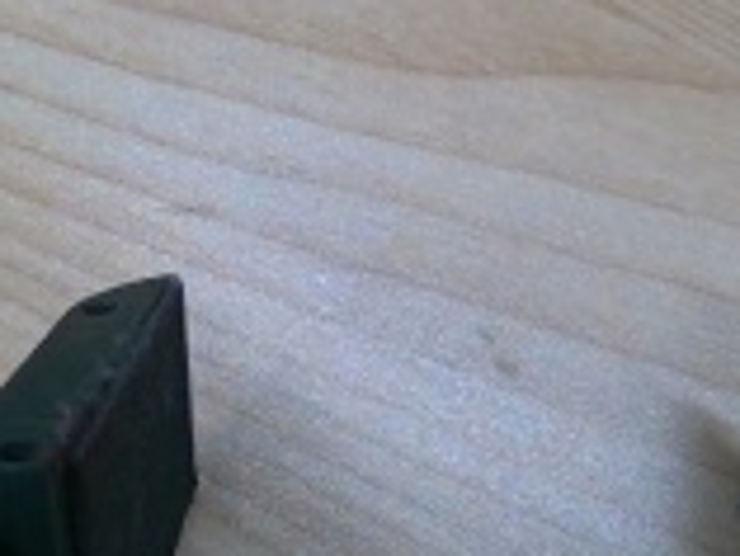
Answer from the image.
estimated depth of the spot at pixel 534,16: 143 mm
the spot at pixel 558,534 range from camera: 105 mm
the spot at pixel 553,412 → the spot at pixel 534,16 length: 59 mm
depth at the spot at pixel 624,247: 124 mm
